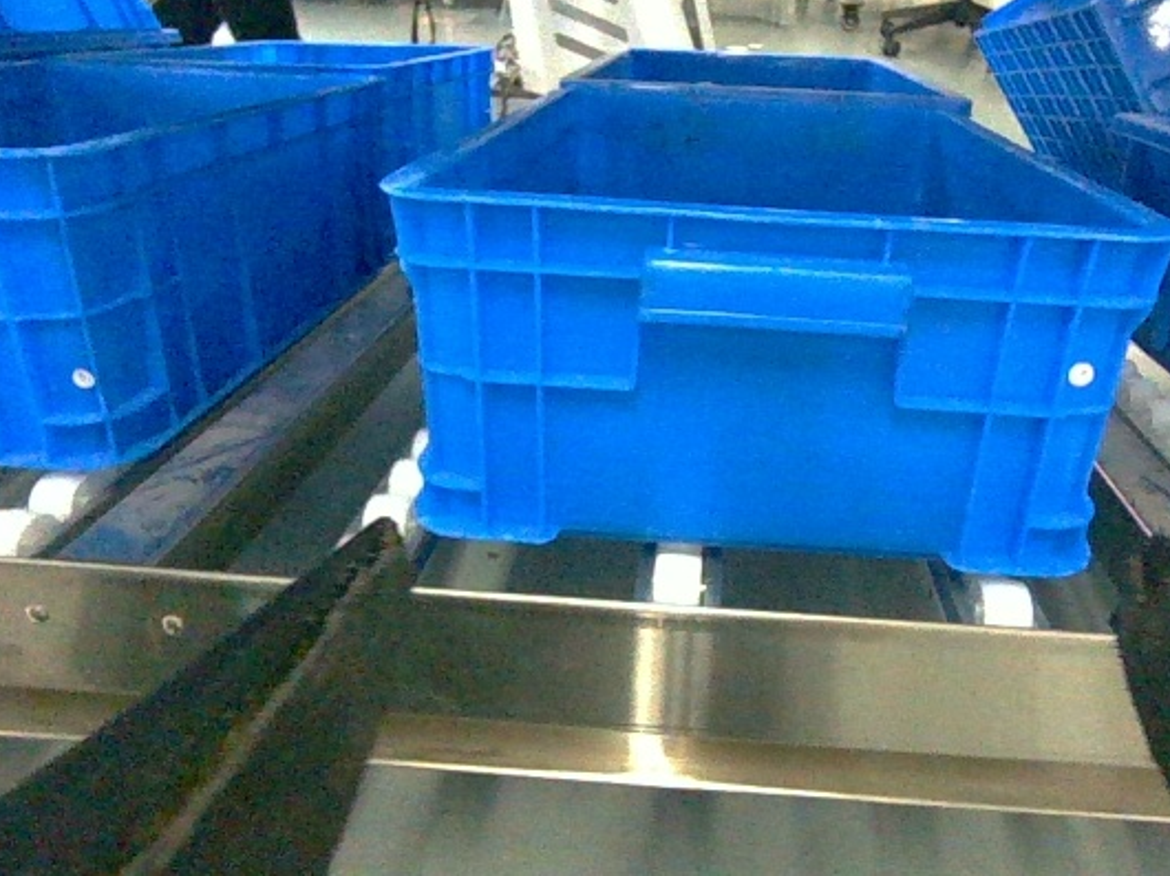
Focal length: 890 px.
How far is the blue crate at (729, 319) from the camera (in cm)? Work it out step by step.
Actual size ≈ 28.8 cm
Opposite edges: (415, 299), (1124, 346)
Size in the image = √((1124 - 415)² + (346 - 299)²) = 711 px
Depth = focal length · actual size / size in the image = 890 · 28.8 / 711 = 36.1 cm
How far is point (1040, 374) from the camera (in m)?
0.36
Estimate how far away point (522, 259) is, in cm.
35.0
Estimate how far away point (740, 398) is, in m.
0.37
